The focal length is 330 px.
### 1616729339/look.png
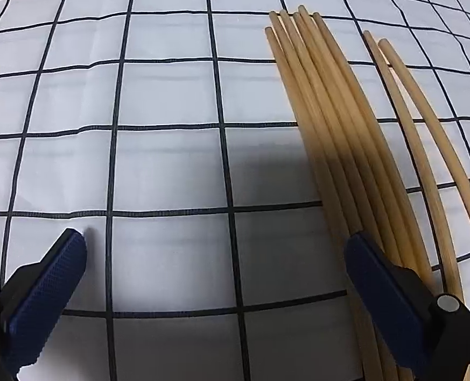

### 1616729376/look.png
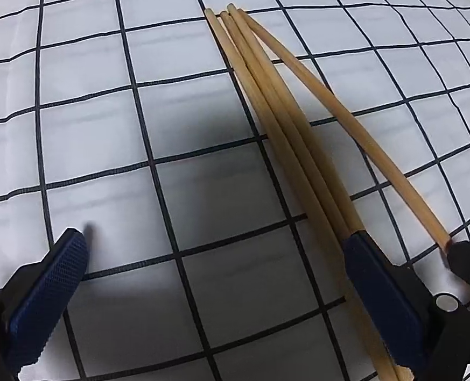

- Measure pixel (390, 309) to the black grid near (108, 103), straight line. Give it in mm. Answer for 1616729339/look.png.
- 138mm
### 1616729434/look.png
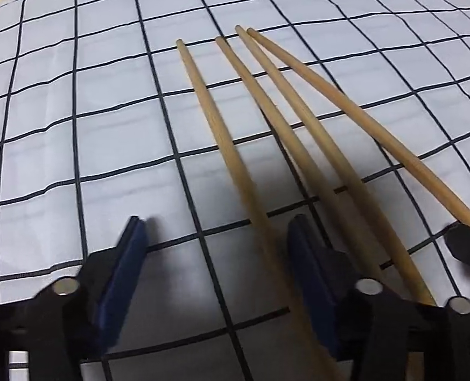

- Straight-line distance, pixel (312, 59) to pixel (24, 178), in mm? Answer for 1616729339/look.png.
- 153mm
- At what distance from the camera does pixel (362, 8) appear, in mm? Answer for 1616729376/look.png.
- 187mm
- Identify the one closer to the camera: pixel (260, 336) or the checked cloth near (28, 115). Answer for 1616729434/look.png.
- pixel (260, 336)
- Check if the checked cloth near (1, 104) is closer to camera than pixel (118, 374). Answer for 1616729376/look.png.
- no
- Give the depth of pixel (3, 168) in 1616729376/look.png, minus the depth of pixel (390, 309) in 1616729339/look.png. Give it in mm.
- 37mm
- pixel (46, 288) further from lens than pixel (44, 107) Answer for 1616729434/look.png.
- no
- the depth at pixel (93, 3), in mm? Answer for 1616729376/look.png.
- 153mm
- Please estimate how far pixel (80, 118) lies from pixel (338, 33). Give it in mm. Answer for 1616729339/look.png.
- 152mm
